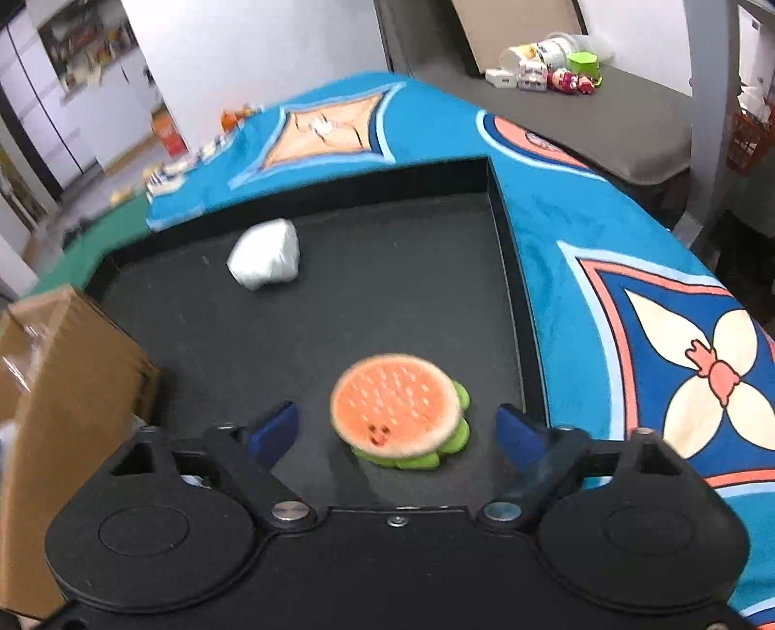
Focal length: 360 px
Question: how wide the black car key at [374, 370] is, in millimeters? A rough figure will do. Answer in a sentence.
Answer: I can't see the black car key here.

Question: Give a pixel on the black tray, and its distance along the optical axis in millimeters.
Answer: [514, 272], 176 mm

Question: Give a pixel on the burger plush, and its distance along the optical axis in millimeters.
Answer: [397, 412], 142 mm

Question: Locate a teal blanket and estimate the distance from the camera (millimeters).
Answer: [557, 223], 215 mm

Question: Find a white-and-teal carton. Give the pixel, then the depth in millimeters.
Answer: I can't tell, because I don't see any white-and-teal carton.

